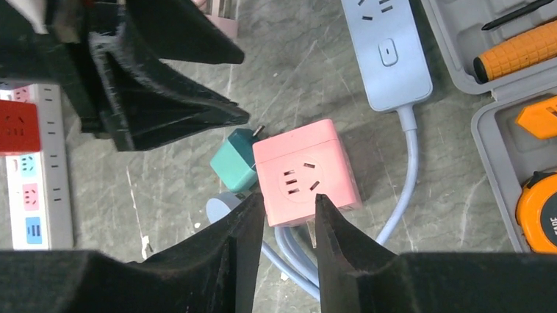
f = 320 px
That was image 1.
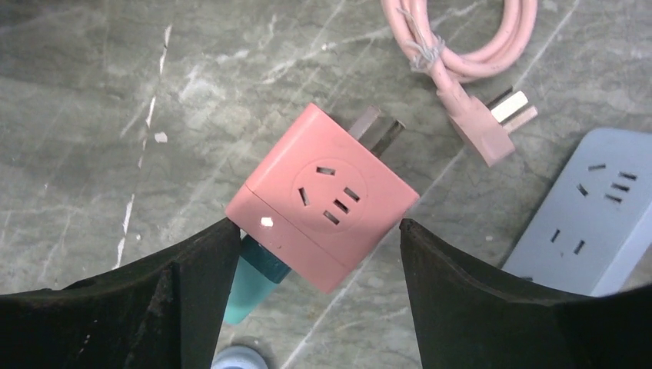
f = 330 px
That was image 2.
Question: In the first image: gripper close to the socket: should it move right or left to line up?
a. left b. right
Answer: b.

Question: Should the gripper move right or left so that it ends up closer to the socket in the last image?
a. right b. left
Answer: a.

